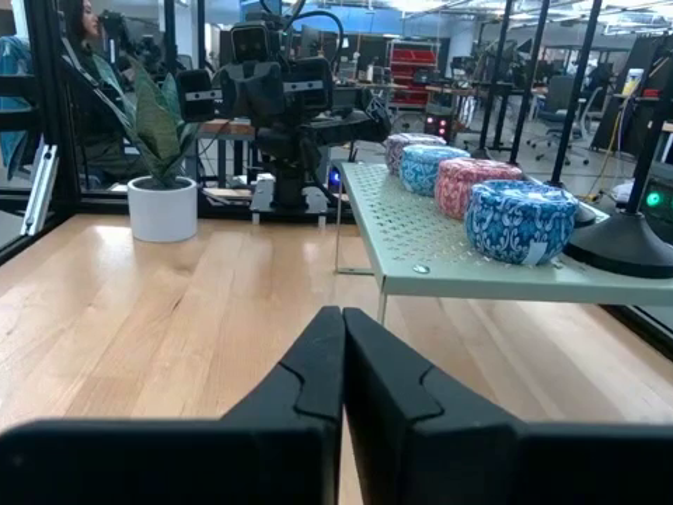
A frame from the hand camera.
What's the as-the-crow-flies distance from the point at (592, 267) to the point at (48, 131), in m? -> 0.718
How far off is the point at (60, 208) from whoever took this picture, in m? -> 0.685
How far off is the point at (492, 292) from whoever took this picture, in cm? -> 25.7
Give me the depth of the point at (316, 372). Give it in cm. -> 7.2
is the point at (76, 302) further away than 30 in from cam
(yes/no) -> No.
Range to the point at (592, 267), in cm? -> 28.5
